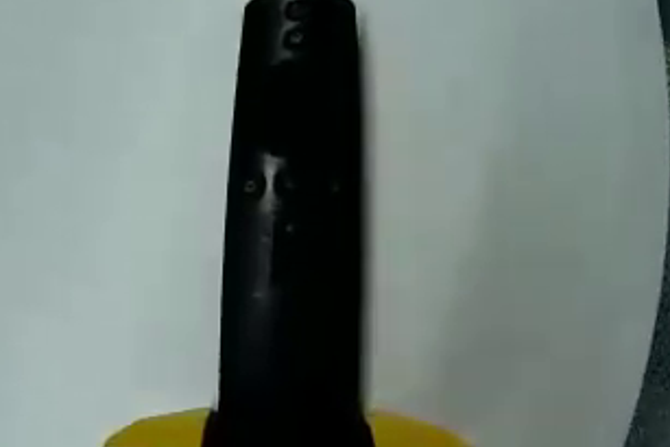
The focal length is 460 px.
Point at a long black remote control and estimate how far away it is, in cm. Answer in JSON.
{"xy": [286, 424], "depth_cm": 10.4}
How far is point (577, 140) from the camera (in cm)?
14.6
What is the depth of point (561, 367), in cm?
12.6
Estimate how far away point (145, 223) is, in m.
0.143
